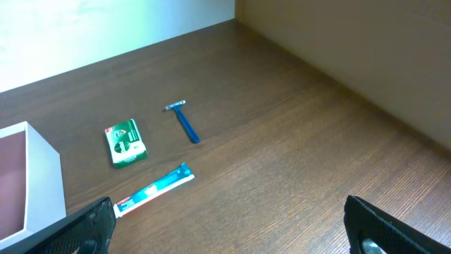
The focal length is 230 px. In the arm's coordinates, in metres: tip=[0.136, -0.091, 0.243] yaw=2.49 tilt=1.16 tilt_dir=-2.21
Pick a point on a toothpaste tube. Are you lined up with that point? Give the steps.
Toothpaste tube: at (180, 176)
Where the gripper would land if lowered vertically: below the picture
Error right in the picture: about -0.079 m
Error up in the picture: about 0.155 m
Picture right, in the arm's axes = (cos(yaw), sin(yaw)) = (cos(2.49), sin(2.49)) = (-0.795, 0.606)
Picture up, in the arm's axes = (-sin(yaw), cos(yaw)) = (-0.606, -0.795)
Move = error right * picture right + error up * picture up = -0.079 * (-0.795, 0.606) + 0.155 * (-0.606, -0.795) = (-0.031, -0.171) m
Goal = tip + move = (0.136, -0.091) + (-0.031, -0.171) = (0.105, -0.262) m
Distance to move = sqrt((-0.031)^2 + (-0.171)^2) = 0.174 m
Lined up (within 0.02 m)? 0.174 >= 0.02, so no
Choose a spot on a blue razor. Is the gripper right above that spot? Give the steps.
Blue razor: at (174, 106)
Where the gripper would land if lowered vertically: below the picture
Error right in the picture: about -0.116 m
Error up in the picture: about 0.327 m
Picture right, in the arm's axes = (cos(yaw), sin(yaw)) = (cos(2.49), sin(2.49)) = (-0.795, 0.606)
Picture up, in the arm's axes = (-sin(yaw), cos(yaw)) = (-0.606, -0.795)
Move = error right * picture right + error up * picture up = -0.116 * (-0.795, 0.606) + 0.327 * (-0.606, -0.795) = (-0.106, -0.330) m
Goal = tip + move = (0.136, -0.091) + (-0.106, -0.330) = (0.030, -0.421) m
Distance to move = sqrt((-0.106)^2 + (-0.330)^2) = 0.347 m
Lined up (within 0.02 m)? 0.347 >= 0.02, so no
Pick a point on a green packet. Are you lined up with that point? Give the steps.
Green packet: at (127, 147)
Where the gripper would land if lowered vertically: below the picture
Error right in the picture: about -0.176 m
Error up in the picture: about 0.201 m
Picture right, in the arm's axes = (cos(yaw), sin(yaw)) = (cos(2.49), sin(2.49)) = (-0.795, 0.606)
Picture up, in the arm's axes = (-sin(yaw), cos(yaw)) = (-0.606, -0.795)
Move = error right * picture right + error up * picture up = -0.176 * (-0.795, 0.606) + 0.201 * (-0.606, -0.795) = (0.018, -0.266) m
Goal = tip + move = (0.136, -0.091) + (0.018, -0.266) = (0.154, -0.357) m
Distance to move = sqrt(0.018^2 + (-0.266)^2) = 0.267 m
Lined up (within 0.02 m)? 0.267 >= 0.02, so no
